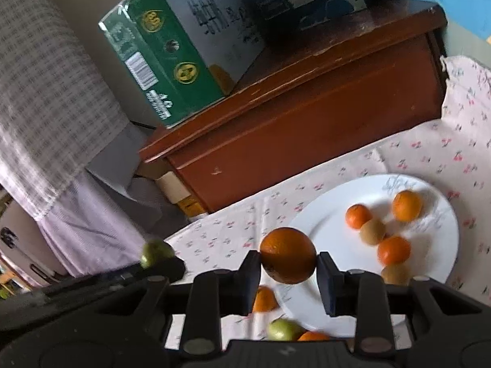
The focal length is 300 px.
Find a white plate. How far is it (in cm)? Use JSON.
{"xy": [432, 236], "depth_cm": 26.9}
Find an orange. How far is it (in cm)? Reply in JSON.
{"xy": [287, 250], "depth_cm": 13.8}
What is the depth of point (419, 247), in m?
0.27
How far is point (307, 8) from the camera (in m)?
0.51
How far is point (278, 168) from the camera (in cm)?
46.7
